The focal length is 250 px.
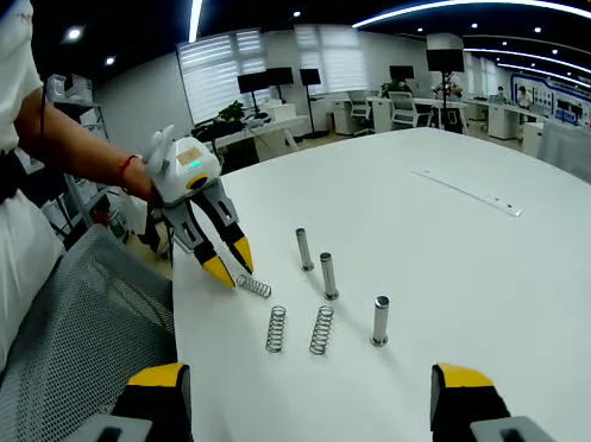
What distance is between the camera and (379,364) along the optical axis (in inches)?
7.44

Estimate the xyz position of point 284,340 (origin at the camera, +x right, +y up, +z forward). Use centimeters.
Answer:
(-1.2, -12.1, 23.5)

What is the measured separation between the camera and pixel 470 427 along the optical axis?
43 mm

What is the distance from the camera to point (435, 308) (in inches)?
8.89

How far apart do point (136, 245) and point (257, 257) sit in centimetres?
261.4

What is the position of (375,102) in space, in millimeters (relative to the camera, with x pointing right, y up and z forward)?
(1244, 1960, 3615)

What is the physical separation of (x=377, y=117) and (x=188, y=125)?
3.28 metres

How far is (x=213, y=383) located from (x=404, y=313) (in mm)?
211

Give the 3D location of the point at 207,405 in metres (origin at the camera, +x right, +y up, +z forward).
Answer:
(-0.087, -0.169, 0.178)

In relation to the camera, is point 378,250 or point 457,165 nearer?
point 378,250

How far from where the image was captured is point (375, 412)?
14.9cm

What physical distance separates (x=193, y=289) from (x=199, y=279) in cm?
2.1

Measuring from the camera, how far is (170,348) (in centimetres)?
27.9

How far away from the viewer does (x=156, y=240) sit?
1.82 m

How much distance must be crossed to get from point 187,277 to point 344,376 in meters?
0.29

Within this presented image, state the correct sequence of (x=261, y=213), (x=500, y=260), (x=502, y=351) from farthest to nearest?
(x=261, y=213) > (x=500, y=260) > (x=502, y=351)

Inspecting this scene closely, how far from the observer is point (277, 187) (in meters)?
0.63

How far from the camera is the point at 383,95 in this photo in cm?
372.0

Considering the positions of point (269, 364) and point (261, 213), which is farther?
point (261, 213)

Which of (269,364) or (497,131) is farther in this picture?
(497,131)

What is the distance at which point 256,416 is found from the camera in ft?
0.54

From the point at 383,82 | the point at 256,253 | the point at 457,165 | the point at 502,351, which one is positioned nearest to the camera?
the point at 502,351

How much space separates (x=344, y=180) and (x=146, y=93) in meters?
4.68
